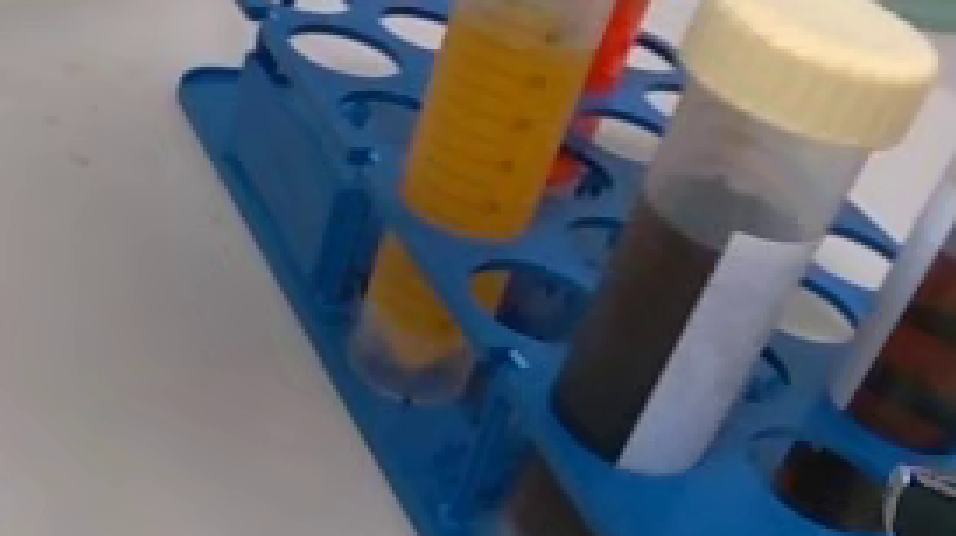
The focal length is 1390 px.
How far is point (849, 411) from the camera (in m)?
0.257
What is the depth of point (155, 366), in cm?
29.1
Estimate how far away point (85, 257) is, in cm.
31.8
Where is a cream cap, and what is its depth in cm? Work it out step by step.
Location: (786, 47)
Opposite edges: (702, 4), (915, 111)
Size in the image = sqrt((915 - 702)^2 + (111 - 4)^2) = 238 px
Real size: about 3.3 cm
Depth = focal length * real size / size in the image = 1390 * 3.3 / 238 = 19.3 cm
